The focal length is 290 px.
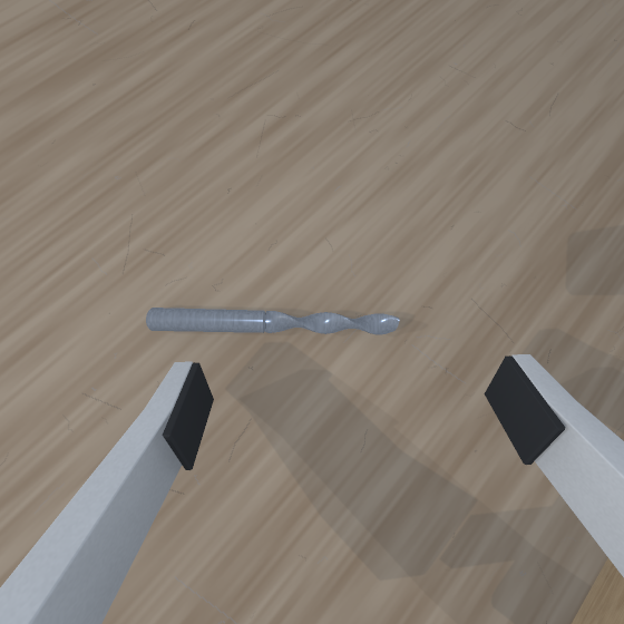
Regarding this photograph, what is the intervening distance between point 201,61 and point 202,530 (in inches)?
7.42

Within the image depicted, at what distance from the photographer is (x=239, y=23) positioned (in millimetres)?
134

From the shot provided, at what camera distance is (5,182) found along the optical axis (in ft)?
0.362

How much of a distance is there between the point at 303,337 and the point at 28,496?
0.340 ft

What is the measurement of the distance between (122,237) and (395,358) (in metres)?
0.116

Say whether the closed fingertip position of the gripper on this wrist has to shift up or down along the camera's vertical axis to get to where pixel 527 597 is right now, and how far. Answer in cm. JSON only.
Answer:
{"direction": "down", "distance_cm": 8.3}

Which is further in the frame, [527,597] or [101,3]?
[101,3]

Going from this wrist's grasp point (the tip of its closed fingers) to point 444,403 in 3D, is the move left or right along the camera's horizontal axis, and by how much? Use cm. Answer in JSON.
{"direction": "right", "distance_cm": 4.0}

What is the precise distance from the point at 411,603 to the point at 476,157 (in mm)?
182

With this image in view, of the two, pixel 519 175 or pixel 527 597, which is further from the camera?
pixel 519 175

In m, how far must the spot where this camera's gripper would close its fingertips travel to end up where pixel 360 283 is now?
0.044

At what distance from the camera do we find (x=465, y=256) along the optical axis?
0.412 ft

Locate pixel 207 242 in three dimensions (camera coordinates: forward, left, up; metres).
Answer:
(0.115, 0.041, 0.028)

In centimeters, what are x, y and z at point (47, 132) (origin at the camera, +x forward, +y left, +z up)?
(11.5, 10.6, 7.2)

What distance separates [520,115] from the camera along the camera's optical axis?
0.467 feet

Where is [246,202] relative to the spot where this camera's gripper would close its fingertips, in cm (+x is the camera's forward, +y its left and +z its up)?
(2.9, 3.9, 6.6)

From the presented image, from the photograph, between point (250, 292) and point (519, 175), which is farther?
point (519, 175)

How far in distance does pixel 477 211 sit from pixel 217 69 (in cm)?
13.3

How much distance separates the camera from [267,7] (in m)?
0.137

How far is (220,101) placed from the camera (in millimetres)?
126

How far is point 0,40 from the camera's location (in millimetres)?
120

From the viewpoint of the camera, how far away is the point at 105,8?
0.420 ft

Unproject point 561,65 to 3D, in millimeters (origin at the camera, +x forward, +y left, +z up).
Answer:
(151, -130, 129)

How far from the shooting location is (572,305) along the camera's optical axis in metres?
0.127

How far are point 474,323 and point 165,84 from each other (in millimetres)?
167
